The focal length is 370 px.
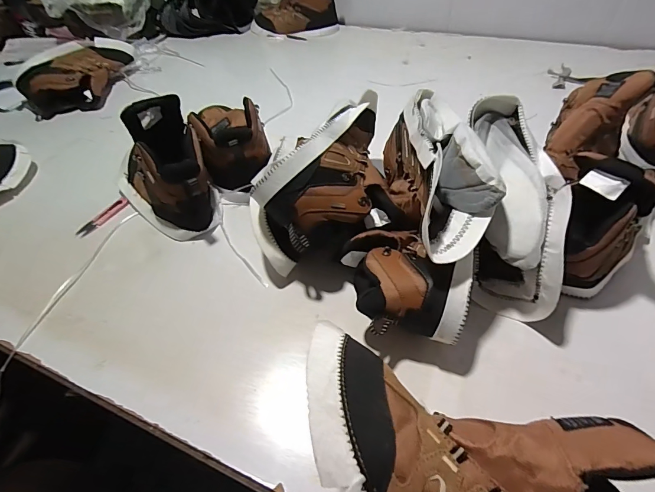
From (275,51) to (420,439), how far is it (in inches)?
45.52

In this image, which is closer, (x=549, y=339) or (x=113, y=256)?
(x=549, y=339)

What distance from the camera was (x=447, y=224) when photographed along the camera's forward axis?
16.91 inches

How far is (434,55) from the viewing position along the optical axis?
1.015 m

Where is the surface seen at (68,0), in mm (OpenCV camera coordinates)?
(-731, -692, 1020)

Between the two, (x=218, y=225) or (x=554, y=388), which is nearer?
(x=554, y=388)

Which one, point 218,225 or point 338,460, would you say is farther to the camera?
point 218,225

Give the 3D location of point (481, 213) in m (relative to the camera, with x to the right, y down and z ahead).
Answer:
(0.168, -0.035, 0.412)

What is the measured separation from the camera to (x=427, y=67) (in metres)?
0.965

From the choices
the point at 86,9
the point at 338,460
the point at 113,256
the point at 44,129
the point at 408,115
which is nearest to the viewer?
the point at 338,460

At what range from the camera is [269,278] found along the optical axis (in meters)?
0.549

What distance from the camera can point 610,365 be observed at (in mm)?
448

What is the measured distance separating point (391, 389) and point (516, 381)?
24.0 centimetres

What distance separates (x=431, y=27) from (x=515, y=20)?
0.231 metres

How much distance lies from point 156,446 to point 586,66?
56.24 inches

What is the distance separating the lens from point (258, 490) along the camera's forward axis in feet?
1.230

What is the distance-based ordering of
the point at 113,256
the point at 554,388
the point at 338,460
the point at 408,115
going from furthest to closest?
the point at 113,256
the point at 408,115
the point at 554,388
the point at 338,460

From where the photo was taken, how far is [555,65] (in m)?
0.938

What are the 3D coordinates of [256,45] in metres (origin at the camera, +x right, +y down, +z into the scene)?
(-0.227, -0.638, 1.174)

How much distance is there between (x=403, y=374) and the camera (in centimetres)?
43.7

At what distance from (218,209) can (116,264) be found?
0.185 meters

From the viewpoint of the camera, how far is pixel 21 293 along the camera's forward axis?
0.666 meters

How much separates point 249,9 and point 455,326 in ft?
4.069
